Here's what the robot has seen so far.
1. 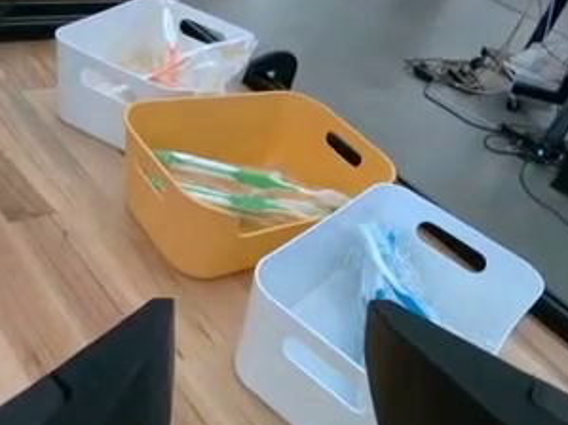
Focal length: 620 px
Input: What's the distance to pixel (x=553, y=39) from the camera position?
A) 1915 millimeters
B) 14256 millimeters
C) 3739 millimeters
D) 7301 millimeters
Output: C)
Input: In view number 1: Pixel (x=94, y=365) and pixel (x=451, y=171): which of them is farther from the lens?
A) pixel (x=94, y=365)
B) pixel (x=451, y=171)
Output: B)
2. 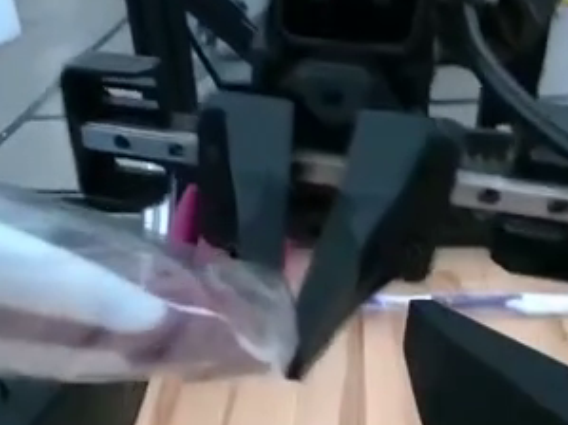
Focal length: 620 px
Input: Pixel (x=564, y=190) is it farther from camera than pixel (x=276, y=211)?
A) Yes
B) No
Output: A)
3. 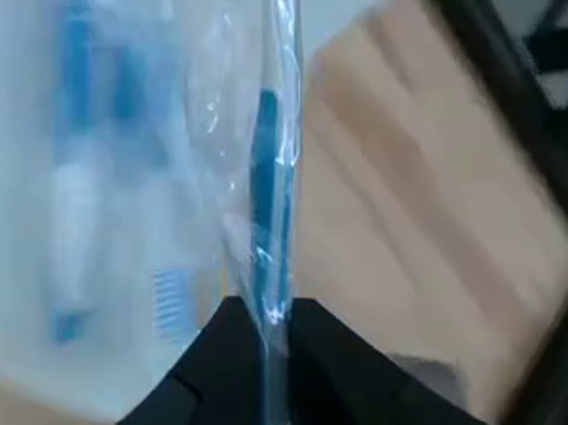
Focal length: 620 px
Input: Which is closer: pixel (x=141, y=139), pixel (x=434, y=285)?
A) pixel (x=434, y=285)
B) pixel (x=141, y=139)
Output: B)
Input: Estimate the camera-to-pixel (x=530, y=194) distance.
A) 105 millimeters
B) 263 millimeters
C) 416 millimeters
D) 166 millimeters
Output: C)
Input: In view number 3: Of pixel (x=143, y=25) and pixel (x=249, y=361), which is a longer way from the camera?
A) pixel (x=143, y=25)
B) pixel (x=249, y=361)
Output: A)
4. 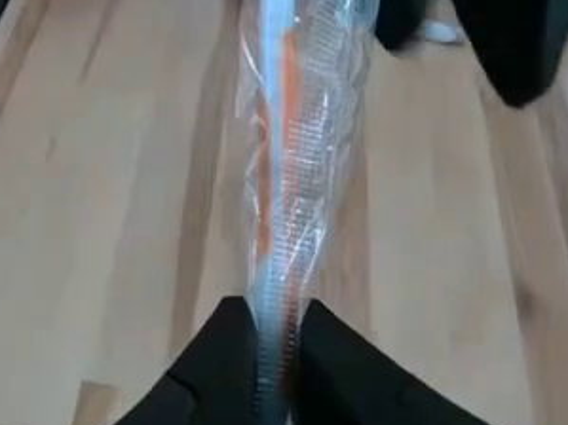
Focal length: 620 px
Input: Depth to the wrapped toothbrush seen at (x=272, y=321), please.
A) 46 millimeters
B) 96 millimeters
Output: B)
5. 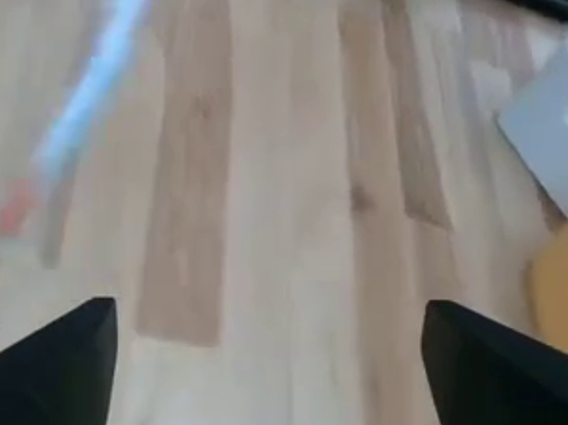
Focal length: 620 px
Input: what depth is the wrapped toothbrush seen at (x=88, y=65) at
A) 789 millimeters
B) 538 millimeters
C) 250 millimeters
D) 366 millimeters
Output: D)
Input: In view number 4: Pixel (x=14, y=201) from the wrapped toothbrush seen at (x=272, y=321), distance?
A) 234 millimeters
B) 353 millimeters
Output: A)
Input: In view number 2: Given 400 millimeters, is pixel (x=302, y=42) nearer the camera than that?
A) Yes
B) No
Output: A)
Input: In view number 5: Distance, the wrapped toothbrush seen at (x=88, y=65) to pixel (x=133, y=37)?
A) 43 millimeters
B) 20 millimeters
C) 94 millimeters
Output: A)
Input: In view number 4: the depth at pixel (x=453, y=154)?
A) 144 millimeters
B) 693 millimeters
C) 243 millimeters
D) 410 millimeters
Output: D)
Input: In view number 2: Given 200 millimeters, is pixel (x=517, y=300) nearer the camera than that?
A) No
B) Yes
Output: A)
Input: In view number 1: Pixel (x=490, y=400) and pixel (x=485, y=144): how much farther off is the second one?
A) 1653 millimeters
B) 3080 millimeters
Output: B)
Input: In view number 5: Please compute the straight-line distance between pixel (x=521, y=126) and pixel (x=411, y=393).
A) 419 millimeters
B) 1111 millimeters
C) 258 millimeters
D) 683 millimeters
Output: C)
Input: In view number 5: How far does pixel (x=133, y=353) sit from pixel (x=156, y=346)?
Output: 13 millimeters
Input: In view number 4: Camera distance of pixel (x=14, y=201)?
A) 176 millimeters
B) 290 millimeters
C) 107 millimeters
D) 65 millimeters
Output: B)
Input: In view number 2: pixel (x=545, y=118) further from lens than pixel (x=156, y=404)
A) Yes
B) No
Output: B)
